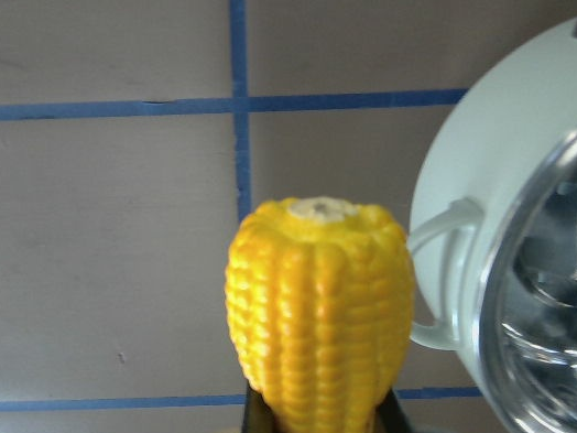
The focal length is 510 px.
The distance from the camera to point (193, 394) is 16 inches.
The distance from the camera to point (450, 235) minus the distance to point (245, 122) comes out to -3 inches.
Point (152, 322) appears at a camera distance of 15 inches.
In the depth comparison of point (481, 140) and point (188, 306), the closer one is point (481, 140).
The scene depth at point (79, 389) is 16 inches.
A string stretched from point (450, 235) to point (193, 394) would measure 10 inches.
